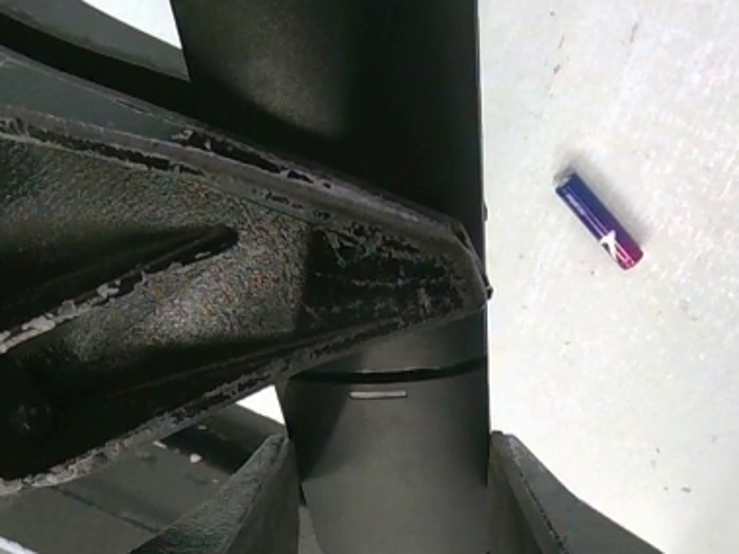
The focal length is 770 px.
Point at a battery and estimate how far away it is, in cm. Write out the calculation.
Position in the image: (599, 221)
Edges: (564, 180), (635, 262)
Size in pixels = √((635 − 564)² + (262 − 180)²) = 108 px
True size ≈ 4.3 cm
Distance from the camera = focal length × true size / size in pixels = 770 × 4.3 / 108 = 30.7 cm
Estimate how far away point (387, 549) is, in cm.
15.6
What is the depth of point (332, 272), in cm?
10.9
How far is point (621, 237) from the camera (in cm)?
29.6
